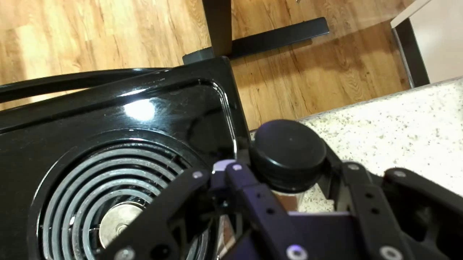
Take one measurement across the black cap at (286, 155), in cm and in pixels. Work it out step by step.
Actual size ≈ 3.8 cm
Endpoints: (252, 144), (321, 168)
Size in pixels = sqrt((321 - 252)^2 + (168 - 144)^2) = 73 px
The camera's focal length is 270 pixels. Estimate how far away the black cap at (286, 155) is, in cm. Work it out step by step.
Depth = focal length * actual size / size in pixels = 270 * 3.8 / 73 = 14.1 cm
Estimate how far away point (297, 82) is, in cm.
123.3
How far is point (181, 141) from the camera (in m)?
0.321
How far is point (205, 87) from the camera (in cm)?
32.4
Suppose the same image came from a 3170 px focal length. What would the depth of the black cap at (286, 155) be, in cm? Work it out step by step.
Depth = focal length * actual size / size in pixels = 3170 * 3.8 / 73 = 165.0 cm
